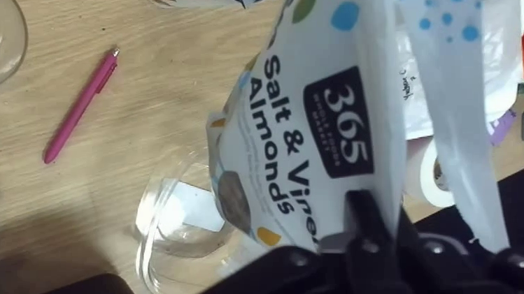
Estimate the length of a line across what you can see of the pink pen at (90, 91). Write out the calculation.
Physical size ≈ 14.1 cm
Opposite edges: (44, 161), (119, 49)
Size in the image = √((119 − 44)² + (161 − 49)²) = 135 px
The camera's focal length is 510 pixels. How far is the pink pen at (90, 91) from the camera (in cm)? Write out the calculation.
Distance from the camera = focal length × physical size ÷ size in the image = 510 × 14.1 ÷ 135 = 53.3 cm
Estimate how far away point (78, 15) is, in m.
0.522
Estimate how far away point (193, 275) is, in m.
0.656
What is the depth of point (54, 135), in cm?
53.6
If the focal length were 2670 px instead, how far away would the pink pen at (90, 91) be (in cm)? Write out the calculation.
Distance from the camera = focal length × physical size ÷ size in the image = 2670 × 14.1 ÷ 135 = 278.9 cm
